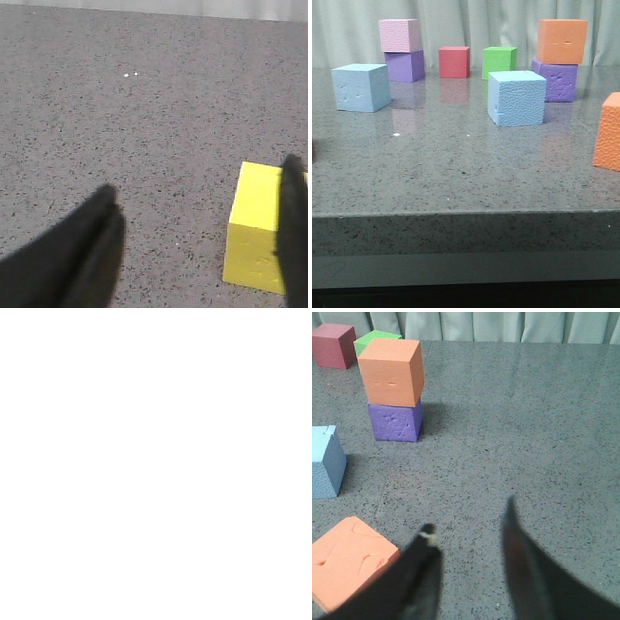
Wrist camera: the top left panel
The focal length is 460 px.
[INFO] distant one of point x=199, y=281, the yellow cube at pixel x=261, y=226: point x=199, y=281
[INFO] distant one of point x=3, y=127, point x=64, y=244: point x=3, y=127
[INFO] distant one of point x=101, y=14, point x=82, y=263: point x=101, y=14
[INFO] point x=259, y=130 distance from lens: 46 centimeters
